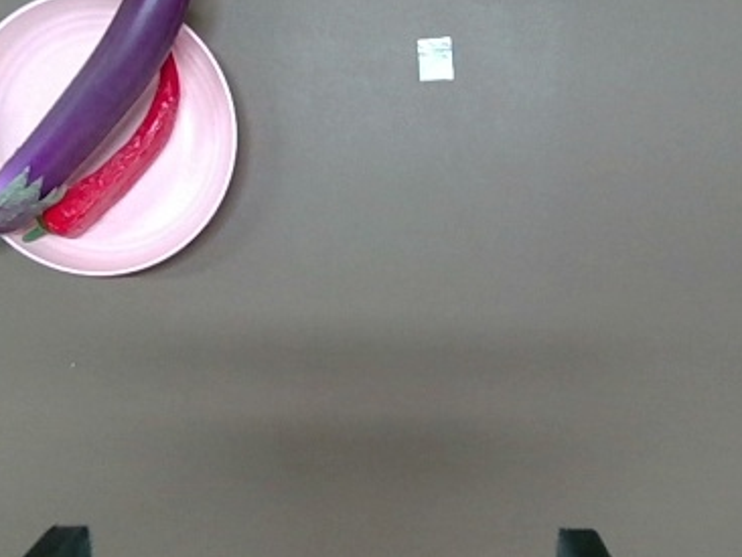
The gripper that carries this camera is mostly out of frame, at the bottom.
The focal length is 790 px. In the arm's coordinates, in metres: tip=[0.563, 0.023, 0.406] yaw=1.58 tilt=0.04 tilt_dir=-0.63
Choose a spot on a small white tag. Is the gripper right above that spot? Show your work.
Small white tag: at (434, 59)
Going straight down, the gripper lands at: (377, 265)
Gap right in the picture ≈ 0.043 m
Gap up in the picture ≈ 0.148 m
Picture right, in the arm's axes = (cos(yaw), sin(yaw)) = (cos(1.58), sin(1.58)) = (-0.009, 1.000)
Picture up, in the arm's axes = (-sin(yaw), cos(yaw)) = (-1.000, -0.009)
Move = gap right × picture right + gap up × picture up = 0.043 × (-0.009, 1.000) + 0.148 × (-1.000, -0.009) = (-0.148, 0.042) m
Goal = tip + move = (0.563, 0.023) + (-0.148, 0.042) = (0.415, 0.065) m
Distance to move = √((-0.148)² + 0.042²) = 0.154 m
Lined up (within 0.02 m)? 0.154 ≥ 0.02, so no
